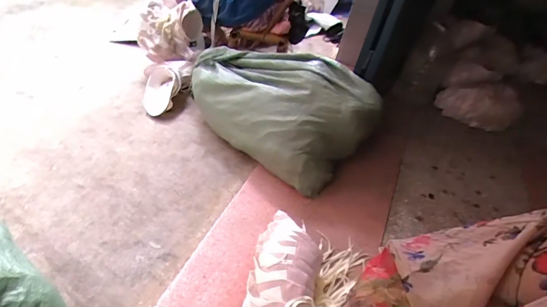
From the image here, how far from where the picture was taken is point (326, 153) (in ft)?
4.12

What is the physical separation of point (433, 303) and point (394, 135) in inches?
49.70

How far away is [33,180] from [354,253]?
43.32 inches

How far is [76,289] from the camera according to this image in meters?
0.91

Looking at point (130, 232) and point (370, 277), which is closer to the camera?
point (370, 277)

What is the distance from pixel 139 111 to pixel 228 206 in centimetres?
72.1

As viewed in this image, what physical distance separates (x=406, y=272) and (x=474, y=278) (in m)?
0.06

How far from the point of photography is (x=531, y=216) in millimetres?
284

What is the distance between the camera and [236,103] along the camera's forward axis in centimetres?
126.6

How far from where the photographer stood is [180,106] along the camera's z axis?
1596 mm

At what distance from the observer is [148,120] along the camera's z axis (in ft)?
4.98

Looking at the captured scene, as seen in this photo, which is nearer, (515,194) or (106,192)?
(106,192)

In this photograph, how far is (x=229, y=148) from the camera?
4.594 ft

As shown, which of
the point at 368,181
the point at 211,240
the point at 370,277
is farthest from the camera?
the point at 368,181

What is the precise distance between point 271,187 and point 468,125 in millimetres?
1175

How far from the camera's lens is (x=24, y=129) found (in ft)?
4.49

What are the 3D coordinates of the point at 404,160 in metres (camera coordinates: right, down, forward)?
(0.575, 0.032, 1.532)

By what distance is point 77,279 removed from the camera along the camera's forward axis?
0.93 metres

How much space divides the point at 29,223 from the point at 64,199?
12.0 centimetres

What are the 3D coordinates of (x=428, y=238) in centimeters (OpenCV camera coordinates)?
(15.2, 8.3, 34.3)

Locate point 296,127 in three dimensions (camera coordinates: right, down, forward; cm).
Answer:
(7.7, -8.9, 117.2)

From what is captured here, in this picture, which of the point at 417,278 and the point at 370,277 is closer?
the point at 417,278

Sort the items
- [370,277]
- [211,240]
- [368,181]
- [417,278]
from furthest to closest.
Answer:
[368,181]
[211,240]
[370,277]
[417,278]
